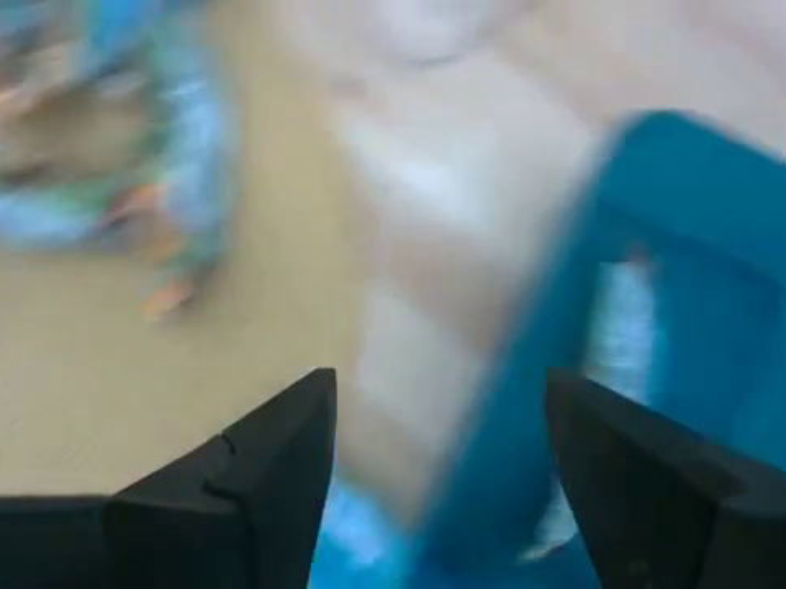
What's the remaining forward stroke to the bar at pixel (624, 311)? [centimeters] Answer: approximately 10.7 centimeters
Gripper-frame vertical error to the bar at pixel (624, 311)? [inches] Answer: down by 1.0 inches
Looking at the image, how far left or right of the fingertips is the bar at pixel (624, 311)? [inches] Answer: right by 3.3 inches
